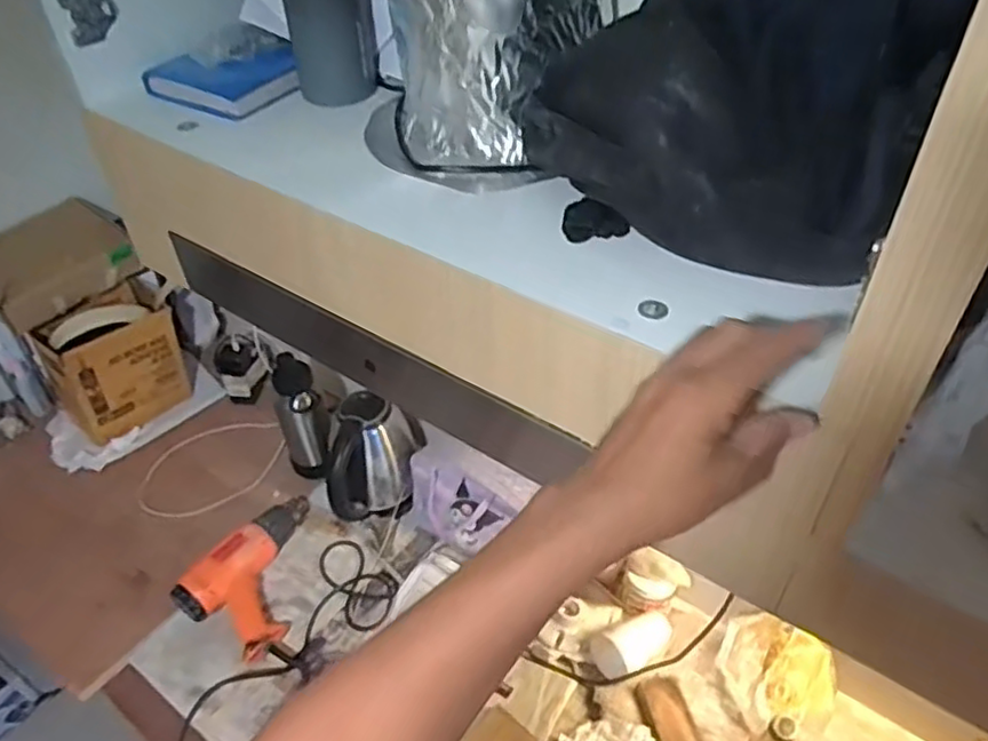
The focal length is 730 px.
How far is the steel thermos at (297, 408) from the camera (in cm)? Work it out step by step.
Opposite edges: (285, 351), (322, 477)
Actual size across the line of sight ≈ 23.8 cm
Size in the image = √((322 - 285)² + (477 - 351)²) = 131 px
Distance from the camera = focal length × actual size / size in the image = 730 × 23.8 / 131 = 132.6 cm
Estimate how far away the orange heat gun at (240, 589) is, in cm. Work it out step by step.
Opposite edges: (177, 607), (309, 503)
Actual size across the line of sight ≈ 27.0 cm
Size in the image = √((309 - 177)² + (607 - 503)²) = 168 px
Distance from the camera = focal length × actual size / size in the image = 730 × 27.0 / 168 = 117.3 cm
